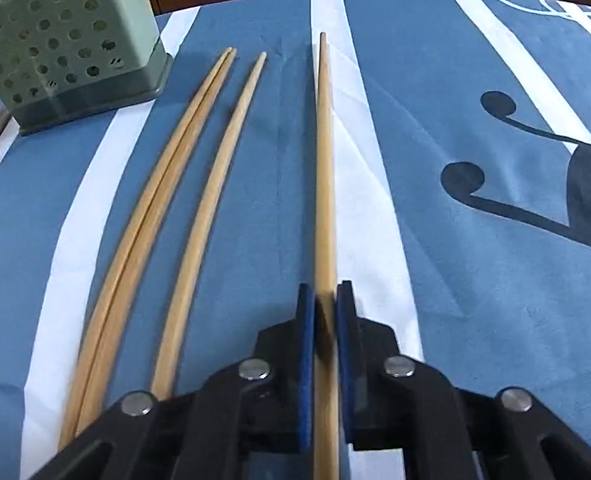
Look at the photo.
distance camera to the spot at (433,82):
20 centimetres.
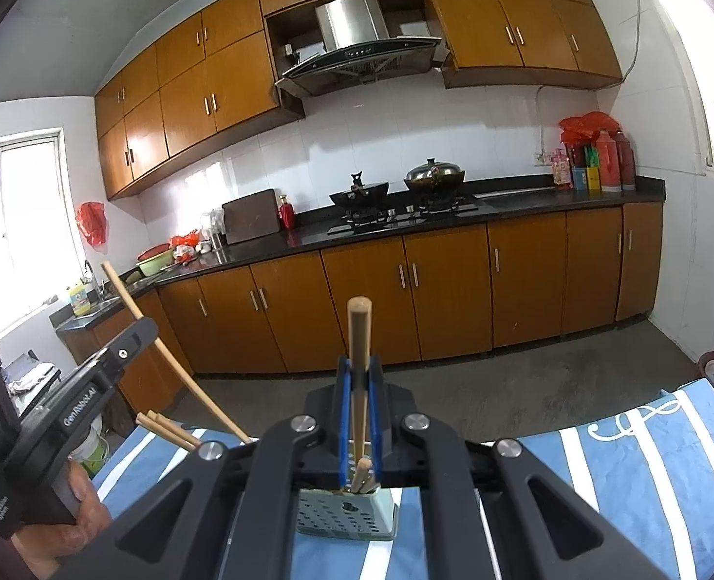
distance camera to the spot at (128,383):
128 centimetres.
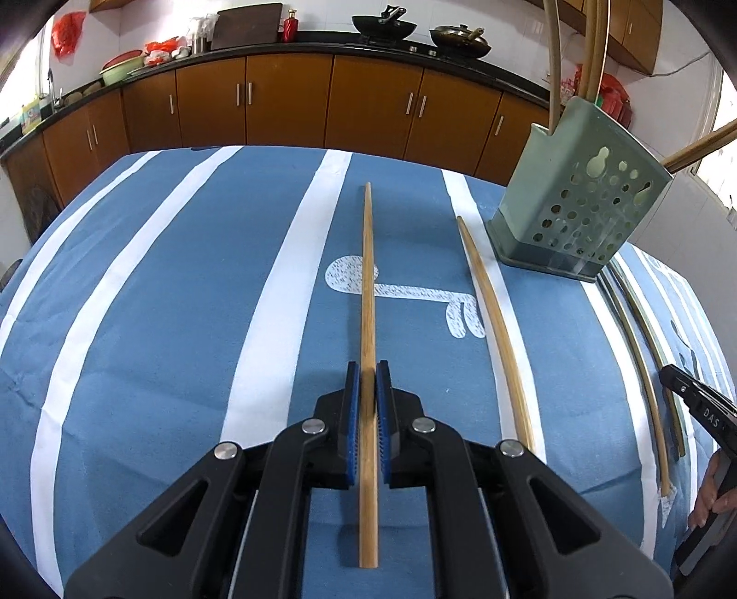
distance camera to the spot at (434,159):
124 centimetres.
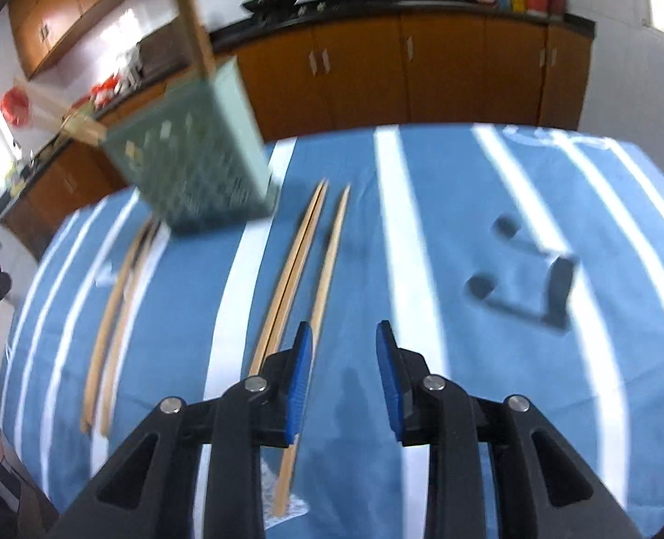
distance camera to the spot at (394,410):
7 centimetres.
